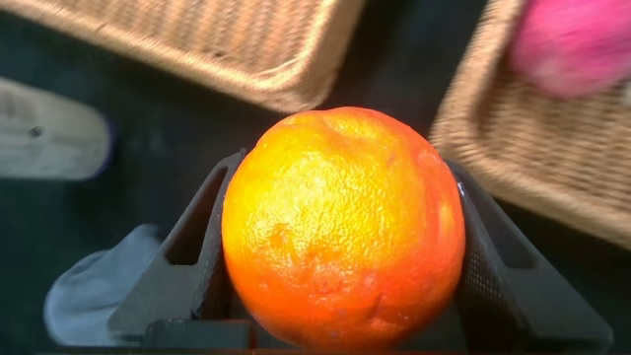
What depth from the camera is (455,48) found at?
0.717 feet

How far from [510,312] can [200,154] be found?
0.780 ft

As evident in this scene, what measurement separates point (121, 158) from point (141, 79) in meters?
0.070

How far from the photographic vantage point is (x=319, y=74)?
0.213 metres

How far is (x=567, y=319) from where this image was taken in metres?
0.065

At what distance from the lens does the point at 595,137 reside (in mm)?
199

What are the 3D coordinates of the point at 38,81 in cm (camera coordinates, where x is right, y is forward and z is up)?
(-26.1, 30.1, 9.5)

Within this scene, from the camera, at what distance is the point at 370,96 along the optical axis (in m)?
0.230

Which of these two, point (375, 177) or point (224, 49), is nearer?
point (375, 177)

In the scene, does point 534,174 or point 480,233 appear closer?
point 480,233

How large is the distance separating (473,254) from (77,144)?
0.272 metres

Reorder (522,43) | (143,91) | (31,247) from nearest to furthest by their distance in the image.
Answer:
(522,43) < (143,91) < (31,247)

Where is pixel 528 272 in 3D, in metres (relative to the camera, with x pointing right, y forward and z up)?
(0.051, 0.075, -0.022)

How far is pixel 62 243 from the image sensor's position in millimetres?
286

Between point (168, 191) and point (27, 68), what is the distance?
200 millimetres

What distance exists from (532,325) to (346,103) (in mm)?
192

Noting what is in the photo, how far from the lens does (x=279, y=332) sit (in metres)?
0.076

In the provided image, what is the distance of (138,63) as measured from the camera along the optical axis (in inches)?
10.76

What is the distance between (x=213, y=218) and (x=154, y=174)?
0.676 feet

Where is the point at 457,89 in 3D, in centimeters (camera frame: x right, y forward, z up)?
(7.3, 16.0, 4.6)

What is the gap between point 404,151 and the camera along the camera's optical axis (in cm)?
8.0

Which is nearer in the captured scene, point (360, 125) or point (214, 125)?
point (360, 125)

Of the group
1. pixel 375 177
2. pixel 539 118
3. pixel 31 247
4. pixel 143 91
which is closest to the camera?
pixel 375 177
